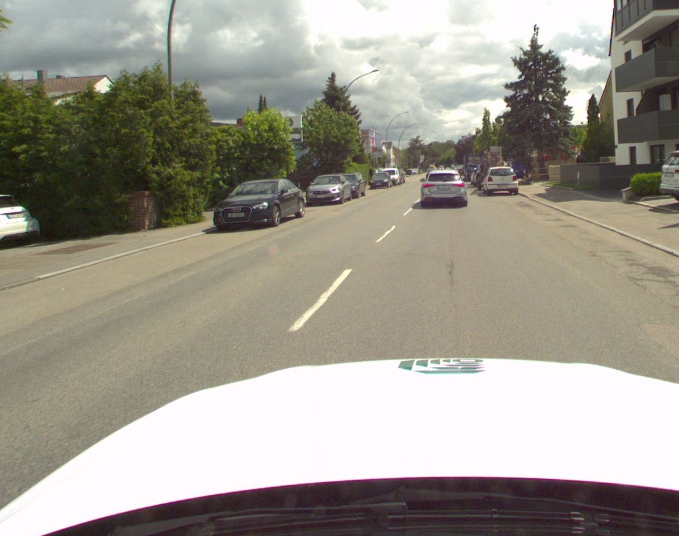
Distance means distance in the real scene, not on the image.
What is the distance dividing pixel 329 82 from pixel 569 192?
37.8m

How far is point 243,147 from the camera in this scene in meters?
26.1

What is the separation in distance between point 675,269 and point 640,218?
5.97 meters

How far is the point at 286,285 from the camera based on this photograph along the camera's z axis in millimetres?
7481

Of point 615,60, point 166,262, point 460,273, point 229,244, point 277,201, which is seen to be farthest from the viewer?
point 615,60

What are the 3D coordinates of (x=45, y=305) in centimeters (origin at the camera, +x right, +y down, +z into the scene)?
(-361, 38, 762)

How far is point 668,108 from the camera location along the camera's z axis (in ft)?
71.4

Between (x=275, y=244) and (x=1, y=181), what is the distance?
35.5ft

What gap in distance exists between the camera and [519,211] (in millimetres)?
16618

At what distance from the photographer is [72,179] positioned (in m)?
17.4

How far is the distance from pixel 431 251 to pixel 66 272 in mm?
6583

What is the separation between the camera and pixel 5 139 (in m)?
17.5

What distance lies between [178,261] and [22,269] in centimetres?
298

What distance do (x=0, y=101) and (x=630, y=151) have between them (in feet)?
97.9

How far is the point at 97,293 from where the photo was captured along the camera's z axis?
8.02 metres

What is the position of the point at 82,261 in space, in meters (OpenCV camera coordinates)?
(-4.92, -0.23, 11.55)

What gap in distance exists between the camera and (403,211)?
18364 millimetres

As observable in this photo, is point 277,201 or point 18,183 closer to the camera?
point 277,201

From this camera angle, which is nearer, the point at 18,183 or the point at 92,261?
the point at 92,261

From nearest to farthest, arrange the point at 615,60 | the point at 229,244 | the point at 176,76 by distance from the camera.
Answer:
the point at 229,244 < the point at 176,76 < the point at 615,60

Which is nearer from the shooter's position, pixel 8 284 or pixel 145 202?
pixel 8 284

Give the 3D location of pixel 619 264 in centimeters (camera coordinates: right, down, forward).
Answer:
(426, 1, 743)

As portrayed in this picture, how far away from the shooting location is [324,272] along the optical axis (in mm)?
8231
